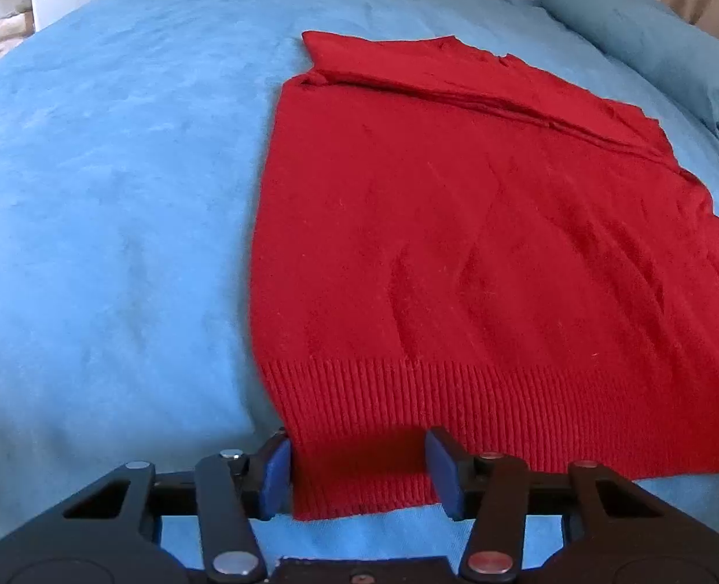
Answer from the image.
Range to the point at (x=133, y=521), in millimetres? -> 65 millimetres
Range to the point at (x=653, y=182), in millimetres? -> 324 millimetres
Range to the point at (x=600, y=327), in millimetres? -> 190 millimetres
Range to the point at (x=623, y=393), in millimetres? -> 164 millimetres
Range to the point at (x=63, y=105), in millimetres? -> 309 millimetres
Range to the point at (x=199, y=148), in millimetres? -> 265 millimetres
